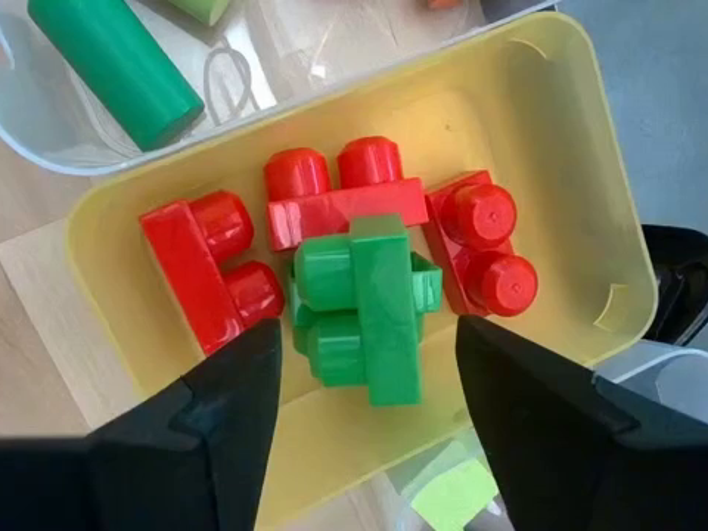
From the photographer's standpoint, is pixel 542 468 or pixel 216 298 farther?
pixel 216 298

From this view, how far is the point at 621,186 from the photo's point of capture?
0.596 ft

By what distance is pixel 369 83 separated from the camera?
15.8 centimetres

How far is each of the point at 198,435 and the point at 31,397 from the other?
0.186 metres

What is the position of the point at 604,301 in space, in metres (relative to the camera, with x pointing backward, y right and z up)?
(-0.207, 0.104, -0.015)

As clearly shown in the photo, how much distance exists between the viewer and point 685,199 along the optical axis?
133.4 centimetres

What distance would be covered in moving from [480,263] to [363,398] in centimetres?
7.7

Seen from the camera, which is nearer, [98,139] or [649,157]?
[98,139]

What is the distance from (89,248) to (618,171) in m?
0.185

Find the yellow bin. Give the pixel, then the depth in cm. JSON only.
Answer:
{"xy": [543, 177], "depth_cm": 21.6}

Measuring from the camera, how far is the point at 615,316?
20.1cm

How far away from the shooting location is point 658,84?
1.269 meters

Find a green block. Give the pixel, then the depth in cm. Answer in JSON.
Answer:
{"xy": [373, 311], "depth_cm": 16.1}

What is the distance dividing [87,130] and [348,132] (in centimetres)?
11.0

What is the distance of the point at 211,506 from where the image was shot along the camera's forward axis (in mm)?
61

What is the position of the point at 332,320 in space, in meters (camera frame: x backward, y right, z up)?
(-0.175, -0.008, -0.020)

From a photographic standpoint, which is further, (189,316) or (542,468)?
(189,316)

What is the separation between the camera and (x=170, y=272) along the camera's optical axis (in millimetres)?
173

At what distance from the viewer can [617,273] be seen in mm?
200
